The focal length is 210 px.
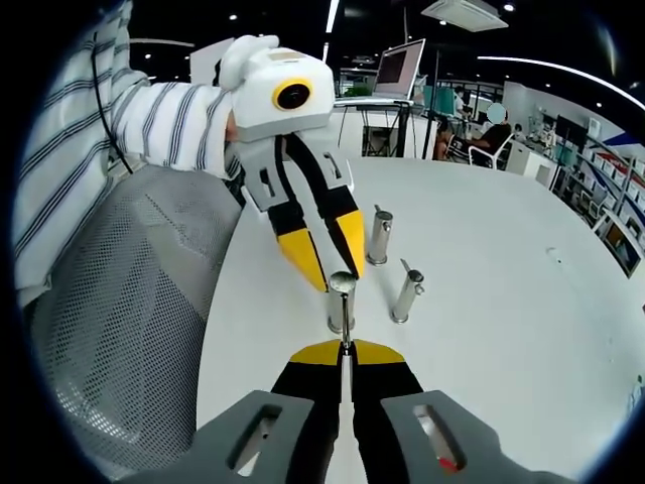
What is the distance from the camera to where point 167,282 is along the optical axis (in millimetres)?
194

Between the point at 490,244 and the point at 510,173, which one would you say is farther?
the point at 510,173

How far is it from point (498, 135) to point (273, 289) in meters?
2.557

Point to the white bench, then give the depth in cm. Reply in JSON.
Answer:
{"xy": [494, 242], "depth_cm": 29.0}

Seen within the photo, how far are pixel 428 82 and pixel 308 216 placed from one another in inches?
76.71

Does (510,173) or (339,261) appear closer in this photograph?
(339,261)

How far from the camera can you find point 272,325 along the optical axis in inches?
7.60

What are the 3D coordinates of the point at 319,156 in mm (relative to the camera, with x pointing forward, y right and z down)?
(160, -13, -72)

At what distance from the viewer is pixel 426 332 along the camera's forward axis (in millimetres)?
185

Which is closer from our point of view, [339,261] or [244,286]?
[244,286]

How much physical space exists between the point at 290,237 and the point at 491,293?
0.246 m

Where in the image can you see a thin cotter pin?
[344, 327]

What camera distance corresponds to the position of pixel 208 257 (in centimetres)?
26.8

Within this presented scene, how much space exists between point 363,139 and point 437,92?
2.853 ft

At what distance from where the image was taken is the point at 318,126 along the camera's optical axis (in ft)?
0.519

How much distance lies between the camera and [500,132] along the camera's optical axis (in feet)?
5.051

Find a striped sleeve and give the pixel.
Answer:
(161,115)

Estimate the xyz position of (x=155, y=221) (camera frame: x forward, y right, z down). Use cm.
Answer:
(20.1, -23.2, -3.4)

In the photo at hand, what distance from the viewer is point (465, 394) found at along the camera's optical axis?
13.0cm

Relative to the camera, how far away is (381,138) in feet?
7.509
